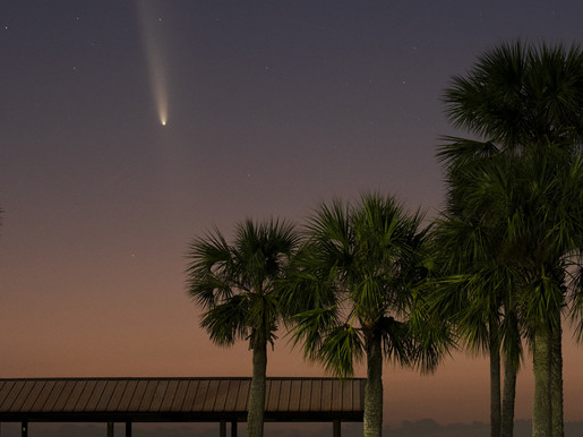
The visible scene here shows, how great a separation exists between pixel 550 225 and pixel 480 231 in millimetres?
1545

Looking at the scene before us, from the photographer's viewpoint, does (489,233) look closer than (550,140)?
Yes

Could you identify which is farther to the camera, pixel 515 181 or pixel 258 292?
pixel 258 292

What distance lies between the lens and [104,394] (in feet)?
122

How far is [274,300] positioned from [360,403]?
3.99m

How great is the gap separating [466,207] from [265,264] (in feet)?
31.9

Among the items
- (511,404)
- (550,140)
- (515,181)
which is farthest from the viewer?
(511,404)

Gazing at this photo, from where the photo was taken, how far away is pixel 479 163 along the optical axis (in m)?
31.3

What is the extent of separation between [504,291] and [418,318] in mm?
2033

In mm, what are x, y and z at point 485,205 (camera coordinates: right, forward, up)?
(4356, 26838, 288)

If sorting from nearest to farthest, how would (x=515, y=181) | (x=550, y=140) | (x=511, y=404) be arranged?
(x=515, y=181) < (x=550, y=140) < (x=511, y=404)

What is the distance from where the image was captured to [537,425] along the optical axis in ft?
84.0

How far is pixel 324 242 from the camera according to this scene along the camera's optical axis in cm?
2743

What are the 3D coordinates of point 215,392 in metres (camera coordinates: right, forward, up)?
(-2.28, 36.84, -5.25)

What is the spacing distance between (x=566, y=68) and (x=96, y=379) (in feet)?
57.0

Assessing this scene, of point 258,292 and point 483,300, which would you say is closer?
point 483,300

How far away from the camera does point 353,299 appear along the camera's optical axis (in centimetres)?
2693

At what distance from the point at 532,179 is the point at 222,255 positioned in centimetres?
1264

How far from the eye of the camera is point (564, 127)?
105ft

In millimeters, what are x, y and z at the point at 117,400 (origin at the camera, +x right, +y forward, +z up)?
(-5225, 36855, -5461)

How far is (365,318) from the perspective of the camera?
27.0 m

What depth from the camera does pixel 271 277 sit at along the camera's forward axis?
35712 millimetres

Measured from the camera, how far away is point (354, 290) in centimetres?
2686
